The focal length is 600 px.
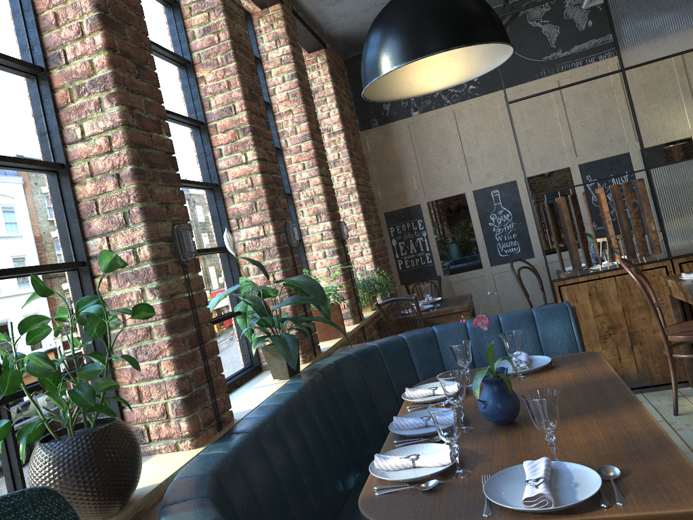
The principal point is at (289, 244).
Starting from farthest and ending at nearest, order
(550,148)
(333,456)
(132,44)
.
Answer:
(550,148)
(333,456)
(132,44)

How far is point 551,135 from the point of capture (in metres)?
5.63

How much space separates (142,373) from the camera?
6.52ft

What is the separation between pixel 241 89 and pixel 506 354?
196 cm

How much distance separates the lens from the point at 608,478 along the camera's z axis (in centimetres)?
143

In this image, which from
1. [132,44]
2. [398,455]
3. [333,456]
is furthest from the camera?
[333,456]

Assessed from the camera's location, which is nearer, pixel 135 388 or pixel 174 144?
pixel 135 388

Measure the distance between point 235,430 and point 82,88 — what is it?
128 centimetres

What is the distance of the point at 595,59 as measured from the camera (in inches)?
217

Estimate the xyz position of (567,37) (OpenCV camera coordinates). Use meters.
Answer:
(2.59, -1.93, 5.57)

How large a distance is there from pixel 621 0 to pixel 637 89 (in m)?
1.81

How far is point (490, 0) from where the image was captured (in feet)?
18.2

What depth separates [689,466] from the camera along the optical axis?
1.40 meters

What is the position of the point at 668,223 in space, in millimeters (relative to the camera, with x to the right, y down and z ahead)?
(2444, -134, 3846)

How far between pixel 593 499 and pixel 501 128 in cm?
492

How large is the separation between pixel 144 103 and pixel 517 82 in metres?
4.62

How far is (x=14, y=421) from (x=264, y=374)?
1.65 metres

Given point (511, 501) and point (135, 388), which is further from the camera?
point (135, 388)

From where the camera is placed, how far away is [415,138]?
6.03 metres

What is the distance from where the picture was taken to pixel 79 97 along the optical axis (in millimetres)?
2025

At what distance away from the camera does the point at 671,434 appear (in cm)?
318

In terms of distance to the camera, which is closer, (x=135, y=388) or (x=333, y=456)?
(x=135, y=388)

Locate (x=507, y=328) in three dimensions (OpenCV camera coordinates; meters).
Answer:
(1.14, 0.44, 3.11)
